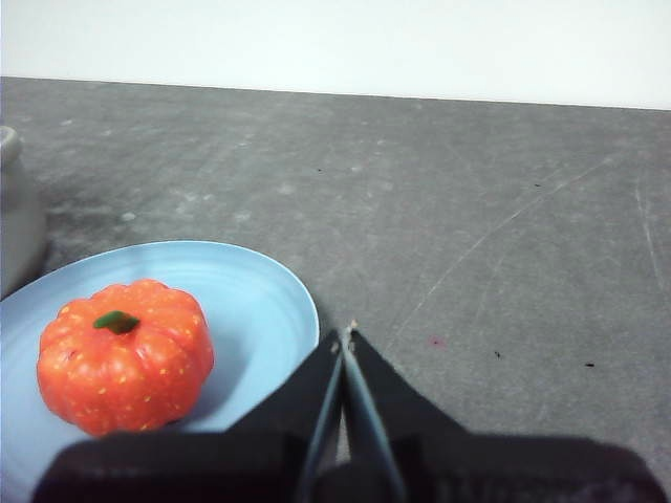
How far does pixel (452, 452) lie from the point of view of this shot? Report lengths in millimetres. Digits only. 55
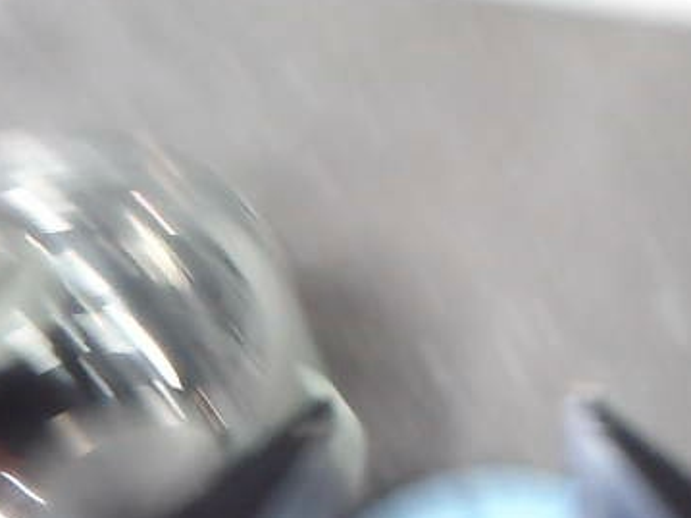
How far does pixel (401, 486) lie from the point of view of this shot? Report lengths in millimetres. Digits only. 446
